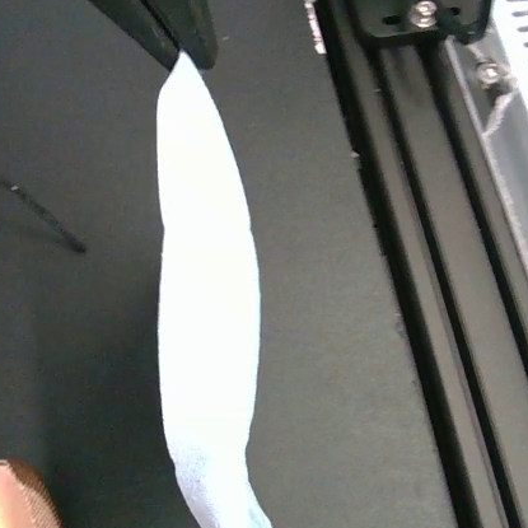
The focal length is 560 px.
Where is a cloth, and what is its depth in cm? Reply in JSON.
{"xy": [208, 289], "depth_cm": 11.5}
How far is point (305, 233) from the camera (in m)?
0.28
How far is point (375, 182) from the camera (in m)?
0.29
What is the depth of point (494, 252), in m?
0.28
